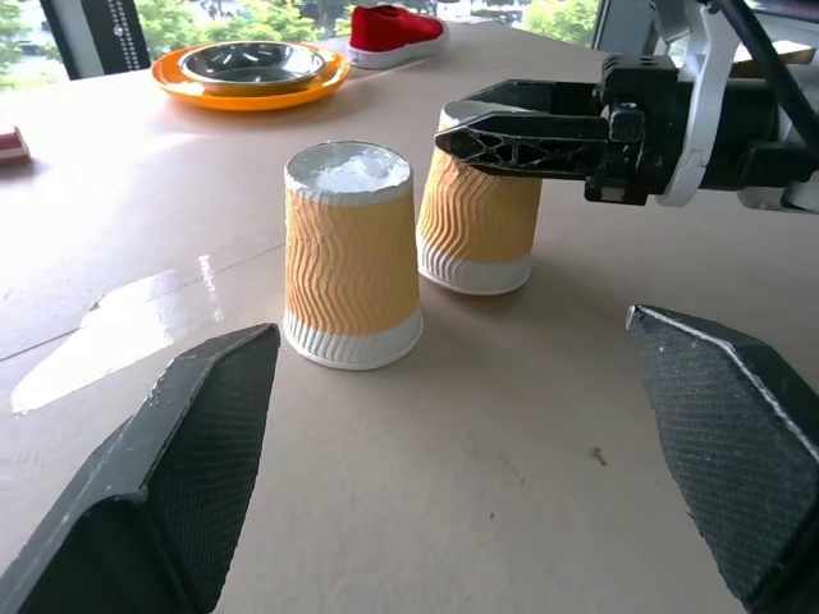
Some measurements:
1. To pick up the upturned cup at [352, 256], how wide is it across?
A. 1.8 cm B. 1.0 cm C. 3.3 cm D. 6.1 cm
D
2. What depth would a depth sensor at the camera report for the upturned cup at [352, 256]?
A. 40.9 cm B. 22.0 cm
B
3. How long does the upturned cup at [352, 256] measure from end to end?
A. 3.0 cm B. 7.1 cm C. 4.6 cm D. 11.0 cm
D
